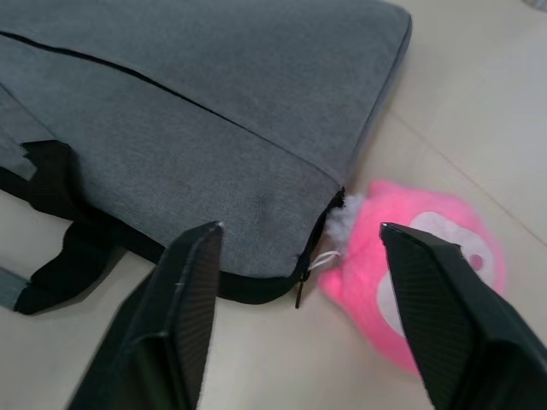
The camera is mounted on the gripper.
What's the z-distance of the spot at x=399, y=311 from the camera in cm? 9.4
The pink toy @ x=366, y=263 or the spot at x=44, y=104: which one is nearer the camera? pink toy @ x=366, y=263
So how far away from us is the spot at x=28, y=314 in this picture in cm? 19.3
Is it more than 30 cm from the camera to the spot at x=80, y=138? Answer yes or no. no
